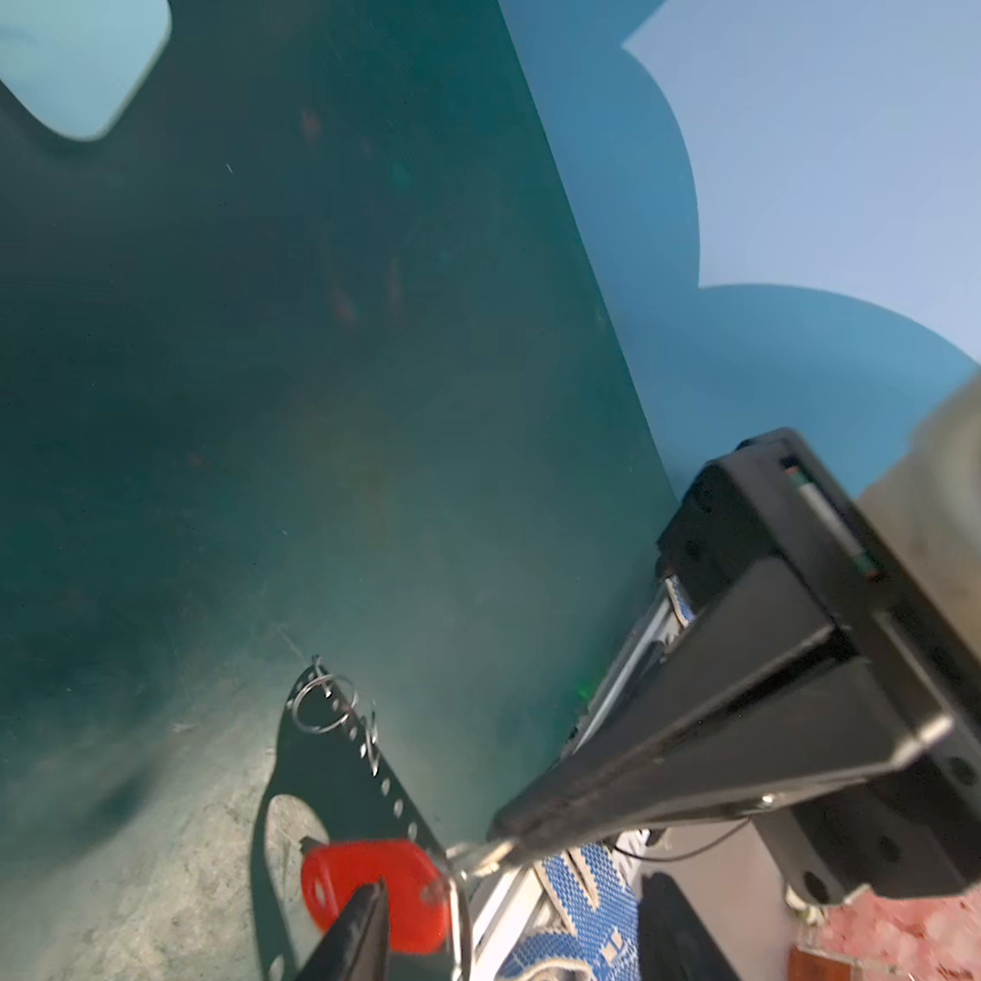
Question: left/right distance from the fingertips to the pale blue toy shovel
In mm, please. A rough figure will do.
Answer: Approximately 176 millimeters left.

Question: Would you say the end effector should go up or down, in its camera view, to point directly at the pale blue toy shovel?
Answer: I'd say up.

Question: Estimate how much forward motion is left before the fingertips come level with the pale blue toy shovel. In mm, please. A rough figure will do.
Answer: That'd be 254 millimeters.

